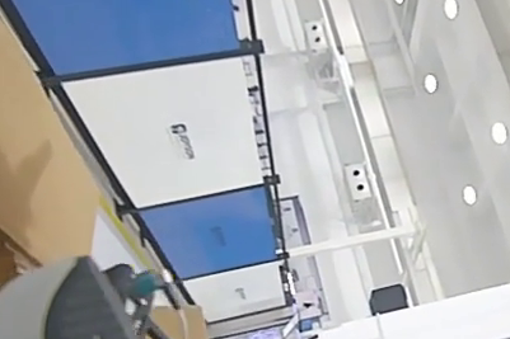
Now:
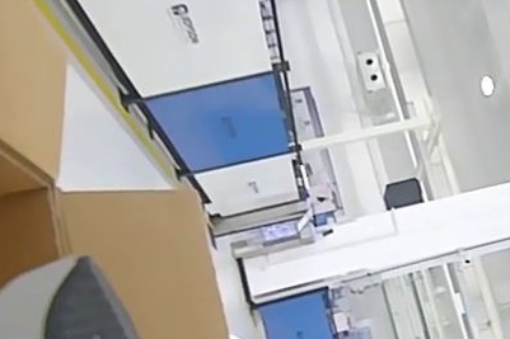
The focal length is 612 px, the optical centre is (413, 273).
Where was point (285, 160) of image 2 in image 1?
[272, 267]
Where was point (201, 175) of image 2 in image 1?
[190, 282]
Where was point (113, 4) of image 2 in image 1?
[116, 124]
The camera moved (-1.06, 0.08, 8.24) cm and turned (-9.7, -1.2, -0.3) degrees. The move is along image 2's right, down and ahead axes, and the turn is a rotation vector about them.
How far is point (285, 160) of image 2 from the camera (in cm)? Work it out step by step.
In image 1: (272, 267)
Lens distortion: small
Without the rotation = (272, 267) rotated by (9.7, 1.2, 0.3) degrees = (284, 162)
Parallax in y = 162 − 160 = 2 px, too small to triangulate
Estimated depth ≈ 508.1 cm
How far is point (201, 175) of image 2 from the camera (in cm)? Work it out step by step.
In image 1: (190, 282)
Lens distortion: small
Without the rotation = (190, 282) rotated by (9.7, 1.2, 0.3) degrees = (202, 177)
Parallax in y = 177 − 175 = 2 px, too small to triangulate
Estimated depth ≈ 492.7 cm
